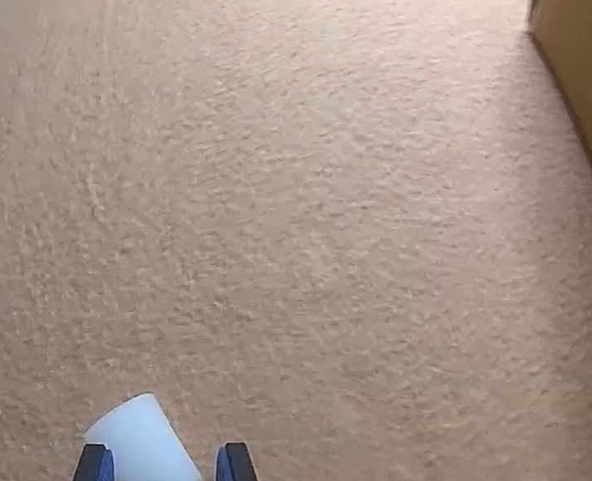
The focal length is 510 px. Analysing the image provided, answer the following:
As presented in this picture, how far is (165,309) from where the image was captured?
14.2cm

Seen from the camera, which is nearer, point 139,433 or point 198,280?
point 139,433

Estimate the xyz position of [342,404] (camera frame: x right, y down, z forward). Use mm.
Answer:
(14, 43, 131)

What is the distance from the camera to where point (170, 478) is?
0.374 feet

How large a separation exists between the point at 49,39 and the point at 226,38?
80 mm

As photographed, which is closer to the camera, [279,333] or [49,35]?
[279,333]

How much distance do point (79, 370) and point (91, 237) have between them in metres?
0.043

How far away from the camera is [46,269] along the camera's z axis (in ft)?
0.484

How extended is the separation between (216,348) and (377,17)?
5.68 inches

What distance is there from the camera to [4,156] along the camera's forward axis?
167 mm

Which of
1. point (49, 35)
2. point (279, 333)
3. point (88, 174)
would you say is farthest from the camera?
point (49, 35)

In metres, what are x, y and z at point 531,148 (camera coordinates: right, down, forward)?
(0.085, -0.035, 0.166)

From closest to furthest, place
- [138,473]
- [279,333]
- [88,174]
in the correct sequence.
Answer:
1. [138,473]
2. [279,333]
3. [88,174]

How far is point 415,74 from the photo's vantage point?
7.03 inches

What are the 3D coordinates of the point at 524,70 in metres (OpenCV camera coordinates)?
(0.094, -0.069, 0.182)

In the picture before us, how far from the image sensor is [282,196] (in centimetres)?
15.7

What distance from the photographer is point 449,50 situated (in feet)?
0.605

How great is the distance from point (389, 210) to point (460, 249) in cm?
2.5

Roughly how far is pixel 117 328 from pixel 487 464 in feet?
0.373

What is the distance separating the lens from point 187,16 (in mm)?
193

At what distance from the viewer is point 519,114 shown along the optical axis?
17.2cm

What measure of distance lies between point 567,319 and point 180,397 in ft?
0.393
